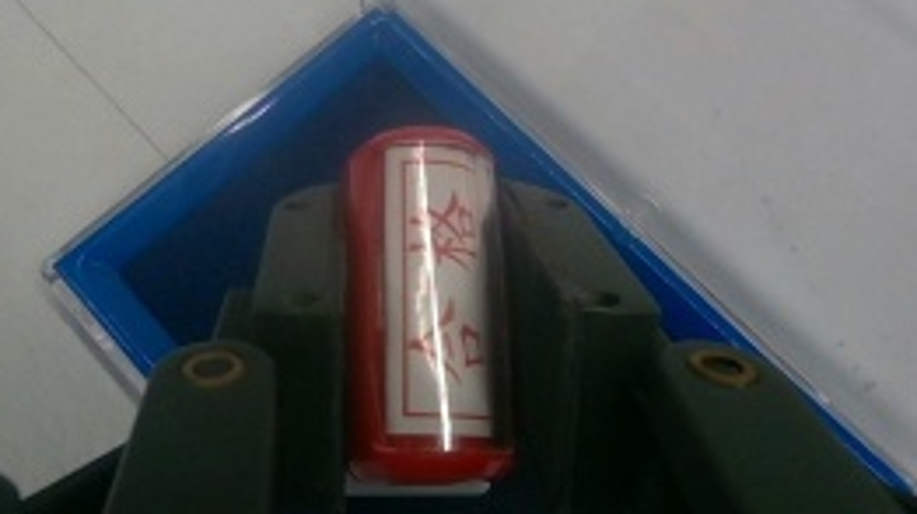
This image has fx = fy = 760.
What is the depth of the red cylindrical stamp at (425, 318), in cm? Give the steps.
Actual size: about 4.2 cm
Opposite edges: (419, 127), (431, 480)
Size in pixels = sqrt((431 - 419)^2 + (480 - 127)^2) = 353 px
Distance = focal length * actual size / size in pixels = 760 * 4.2 / 353 = 9.0 cm
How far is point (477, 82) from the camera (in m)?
0.168
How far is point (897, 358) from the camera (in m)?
0.151
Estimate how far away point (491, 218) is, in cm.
9.3
